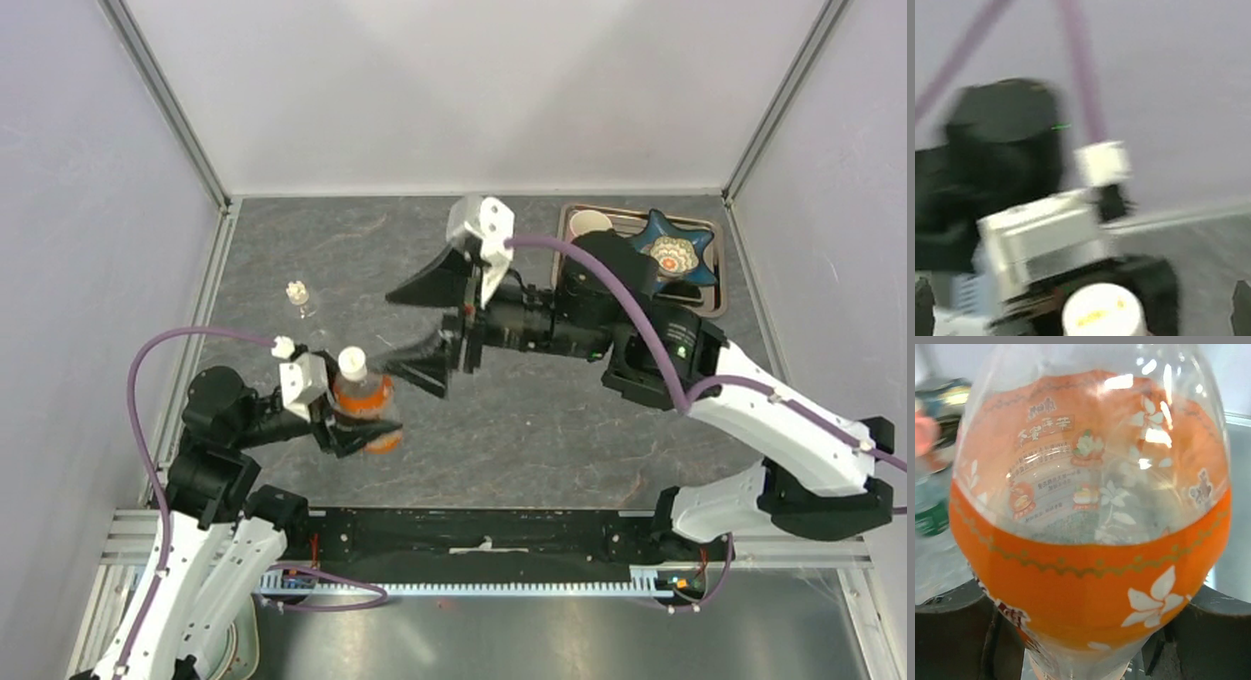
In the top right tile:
1. how far away is the white cap at pixel (1104, 324) from the camera in this shot
Answer in cm.
21.0 centimetres
2. how far away is the surface at (1101, 301) from the camera in this shot
Answer in cm.
21.7 centimetres
3. how far away is the surface at (1004, 234) from the camera in this shot
Answer in cm.
24.4 centimetres
4. how far away is the surface at (944, 99) from the camera in this shot
Answer in cm.
72.3 centimetres
5. how far away is the surface at (1236, 212) from the camera in this shot
Answer in cm.
82.5 centimetres
6. how far away is the surface at (1142, 21) from the camera in this shot
Answer in cm.
68.2 centimetres
7. Estimate how far from the lens the surface at (983, 66) is. Answer in cm.
70.0 centimetres
